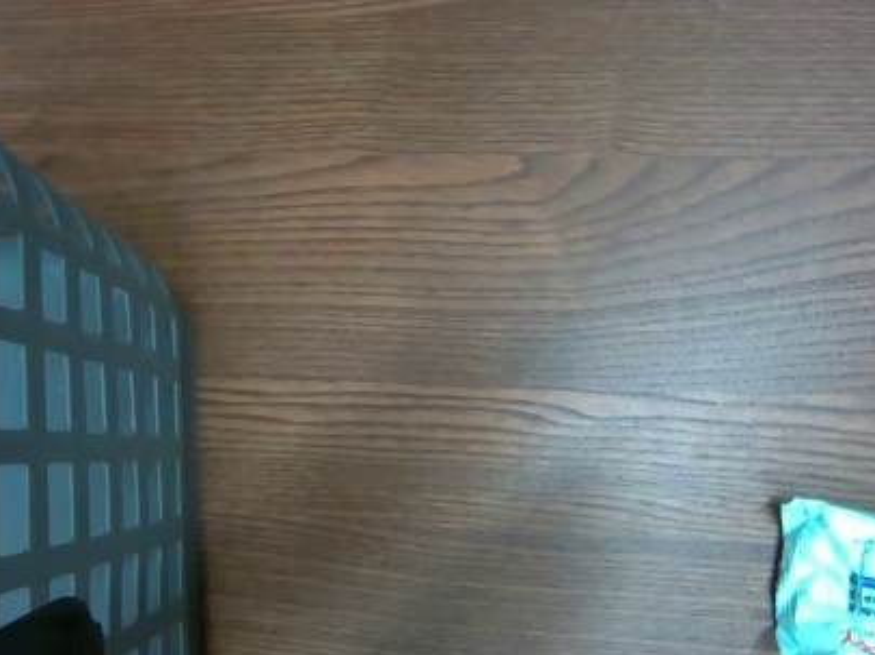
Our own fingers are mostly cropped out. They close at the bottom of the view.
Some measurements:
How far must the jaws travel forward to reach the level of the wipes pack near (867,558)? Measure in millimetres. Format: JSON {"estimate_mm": 176}
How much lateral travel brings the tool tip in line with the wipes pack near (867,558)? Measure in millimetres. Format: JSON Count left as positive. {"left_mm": -178}
